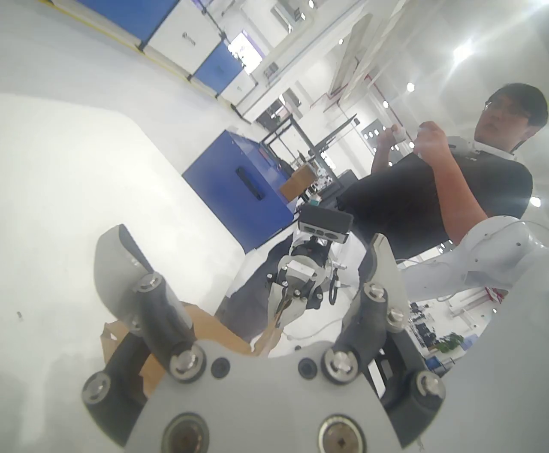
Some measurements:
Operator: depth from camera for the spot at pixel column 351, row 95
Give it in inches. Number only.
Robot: 263.9
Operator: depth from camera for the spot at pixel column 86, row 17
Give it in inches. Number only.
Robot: 84.2
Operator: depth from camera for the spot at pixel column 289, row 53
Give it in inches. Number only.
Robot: 206.7
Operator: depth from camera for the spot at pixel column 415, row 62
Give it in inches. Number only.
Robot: 195.4
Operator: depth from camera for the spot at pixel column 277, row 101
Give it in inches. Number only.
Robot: 253.0
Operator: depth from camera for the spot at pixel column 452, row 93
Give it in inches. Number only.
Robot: 179.1
